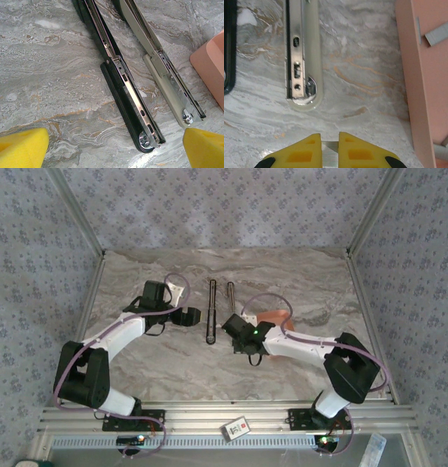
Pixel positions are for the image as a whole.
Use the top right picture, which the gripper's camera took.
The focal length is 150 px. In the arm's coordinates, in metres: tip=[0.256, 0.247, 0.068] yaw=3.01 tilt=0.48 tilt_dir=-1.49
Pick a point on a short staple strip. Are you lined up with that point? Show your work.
Short staple strip: at (328, 155)
Spot straight below the gripper: (335, 122)
Offset right in the image ≈ -0.002 m
Offset up in the image ≈ -0.011 m
Image right, in the arm's axes = (cos(yaw), sin(yaw)) = (cos(3.01), sin(3.01)) = (-0.991, 0.131)
Image up, in the arm's axes = (-sin(yaw), cos(yaw)) = (-0.131, -0.991)
Move = offset right × image right + offset up × image up = -0.002 × (-0.991, 0.131) + (-0.011) × (-0.131, -0.991) = (0.003, 0.011) m
Goal = tip + move = (0.256, 0.247) + (0.003, 0.011) = (0.259, 0.258) m
Distance to move = √(0.003² + 0.011²) = 0.011 m
Lined up (within 0.02 m)? 0.011 < 0.02, so yes
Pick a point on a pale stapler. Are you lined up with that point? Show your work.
Pale stapler: at (303, 52)
Spot straight below the gripper: (335, 122)
Offset right in the image ≈ -0.023 m
Offset up in the image ≈ 0.064 m
Image right, in the arm's axes = (cos(yaw), sin(yaw)) = (cos(3.01), sin(3.01)) = (-0.991, 0.131)
Image up, in the arm's axes = (-sin(yaw), cos(yaw)) = (-0.131, -0.991)
Move = offset right × image right + offset up × image up = -0.023 × (-0.991, 0.131) + 0.064 × (-0.131, -0.991) = (0.014, -0.066) m
Goal = tip + move = (0.256, 0.247) + (0.014, -0.066) = (0.270, 0.181) m
Distance to move = √(0.014² + (-0.066)²) = 0.067 m
Lined up (within 0.02 m)? 0.067 ≥ 0.02, so no
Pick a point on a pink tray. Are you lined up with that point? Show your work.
Pink tray: at (422, 78)
Spot straight below the gripper: (335, 122)
Offset right in the image ≈ 0.061 m
Offset up in the image ≈ 0.039 m
Image right, in the arm's axes = (cos(yaw), sin(yaw)) = (cos(3.01), sin(3.01)) = (-0.991, 0.131)
Image up, in the arm's axes = (-sin(yaw), cos(yaw)) = (-0.131, -0.991)
Move = offset right × image right + offset up × image up = 0.061 × (-0.991, 0.131) + 0.039 × (-0.131, -0.991) = (-0.066, -0.031) m
Goal = tip + move = (0.256, 0.247) + (-0.066, -0.031) = (0.190, 0.216) m
Distance to move = √((-0.066)² + (-0.031)²) = 0.073 m
Lined up (within 0.02 m)? 0.073 ≥ 0.02, so no
